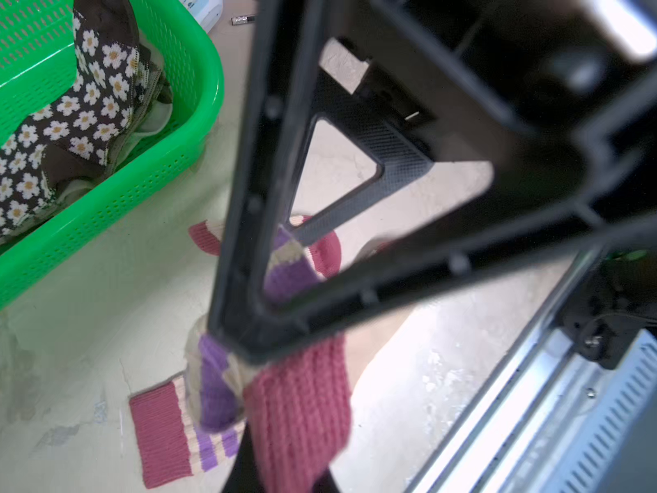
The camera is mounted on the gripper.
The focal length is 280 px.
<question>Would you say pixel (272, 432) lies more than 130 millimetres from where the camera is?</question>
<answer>No.</answer>
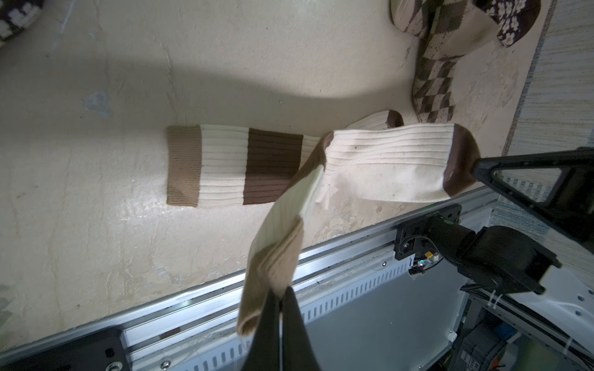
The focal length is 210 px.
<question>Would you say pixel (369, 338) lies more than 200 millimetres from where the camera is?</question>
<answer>Yes.</answer>
